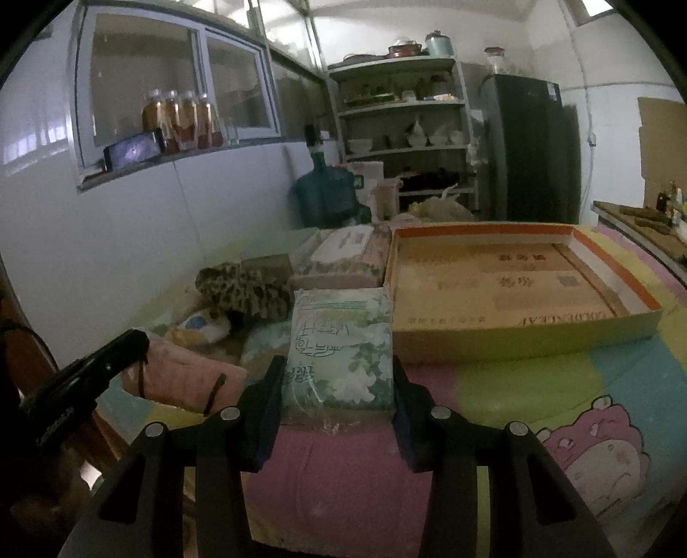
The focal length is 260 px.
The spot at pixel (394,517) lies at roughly 99 mm from the camera.
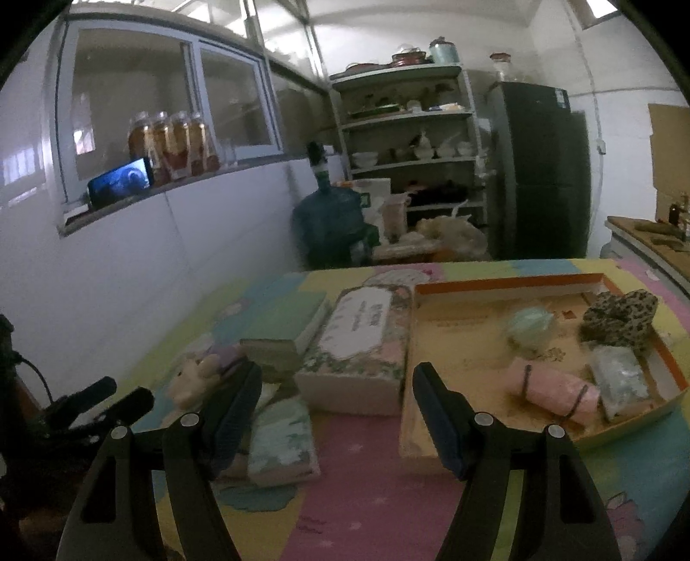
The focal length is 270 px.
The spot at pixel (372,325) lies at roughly 228 mm from the camera.
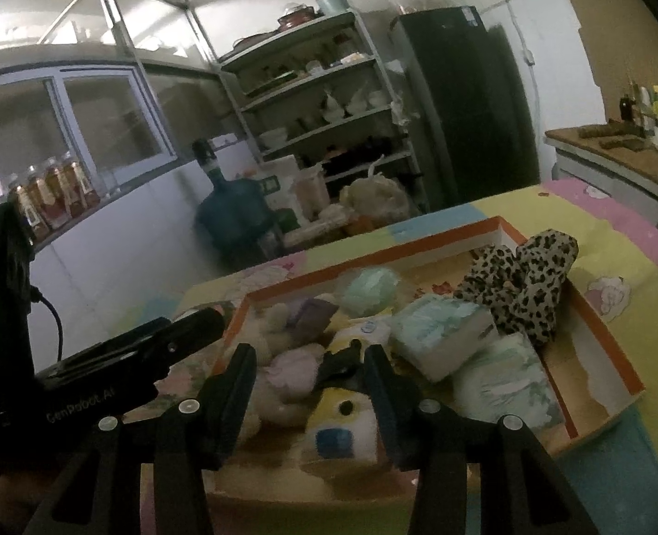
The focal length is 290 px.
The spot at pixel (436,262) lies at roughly 282 mm from the camera.
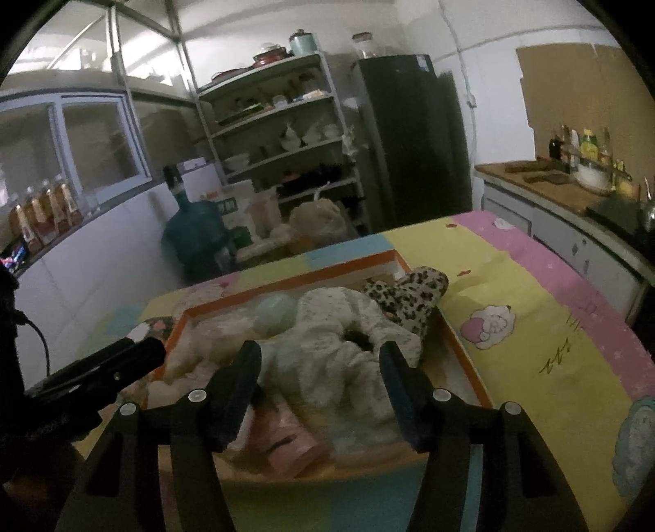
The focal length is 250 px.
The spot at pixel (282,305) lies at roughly 240 mm from the camera.
